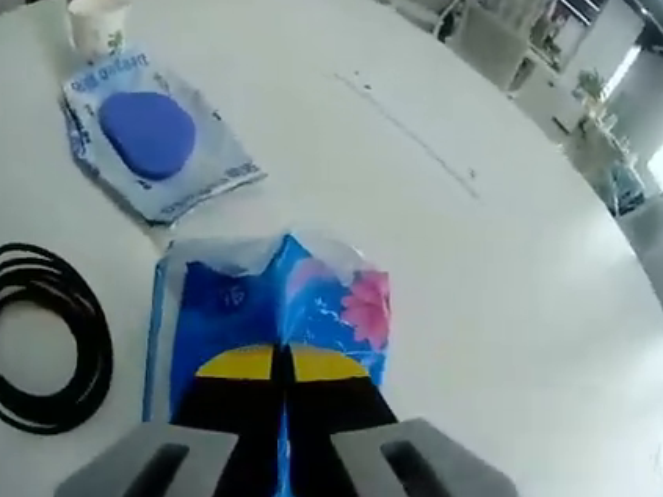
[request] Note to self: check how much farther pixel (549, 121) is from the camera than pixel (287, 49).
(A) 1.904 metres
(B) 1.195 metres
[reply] (A)
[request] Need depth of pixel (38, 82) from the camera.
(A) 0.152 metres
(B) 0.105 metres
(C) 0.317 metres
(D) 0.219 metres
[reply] (D)
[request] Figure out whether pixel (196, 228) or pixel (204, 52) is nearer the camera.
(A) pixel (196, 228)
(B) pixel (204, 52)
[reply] (A)
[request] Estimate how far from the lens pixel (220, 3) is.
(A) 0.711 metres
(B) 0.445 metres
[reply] (B)
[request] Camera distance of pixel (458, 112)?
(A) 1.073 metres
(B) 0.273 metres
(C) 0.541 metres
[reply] (C)
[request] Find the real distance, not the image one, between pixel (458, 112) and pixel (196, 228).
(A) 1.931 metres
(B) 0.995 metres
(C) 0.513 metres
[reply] (C)
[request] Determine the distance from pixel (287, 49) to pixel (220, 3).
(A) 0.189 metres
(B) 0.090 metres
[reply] (A)
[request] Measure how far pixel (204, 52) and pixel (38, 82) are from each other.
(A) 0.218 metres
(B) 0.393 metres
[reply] (A)
